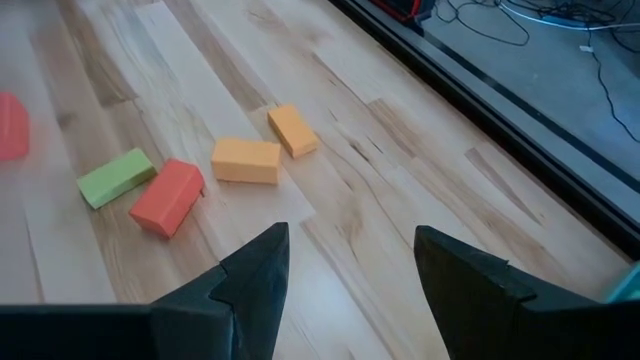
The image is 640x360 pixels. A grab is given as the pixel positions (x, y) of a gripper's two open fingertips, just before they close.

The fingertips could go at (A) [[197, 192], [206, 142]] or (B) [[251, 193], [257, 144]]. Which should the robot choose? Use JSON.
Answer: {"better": "B", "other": "misses"}

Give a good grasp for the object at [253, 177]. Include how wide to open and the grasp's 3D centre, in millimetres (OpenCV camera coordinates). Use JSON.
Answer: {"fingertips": [[229, 197], [250, 138]], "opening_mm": 74, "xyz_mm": [-82, -16, 321]}

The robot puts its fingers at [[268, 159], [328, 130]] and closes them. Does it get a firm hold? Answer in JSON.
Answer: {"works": false, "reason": "blocked"}

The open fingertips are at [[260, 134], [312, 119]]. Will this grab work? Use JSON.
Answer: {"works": true}

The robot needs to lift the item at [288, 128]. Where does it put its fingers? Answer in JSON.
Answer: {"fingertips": [[269, 141], [312, 125]]}

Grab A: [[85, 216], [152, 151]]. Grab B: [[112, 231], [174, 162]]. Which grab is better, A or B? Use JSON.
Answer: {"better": "A", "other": "slips"}

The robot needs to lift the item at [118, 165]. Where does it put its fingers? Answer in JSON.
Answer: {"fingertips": [[77, 204], [158, 158]]}

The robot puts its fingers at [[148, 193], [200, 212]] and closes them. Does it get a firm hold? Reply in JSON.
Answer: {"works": true}

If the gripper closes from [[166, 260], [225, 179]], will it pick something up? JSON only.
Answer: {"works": false, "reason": "slips"}

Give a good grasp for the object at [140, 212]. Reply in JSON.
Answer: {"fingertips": [[144, 181], [213, 215]]}

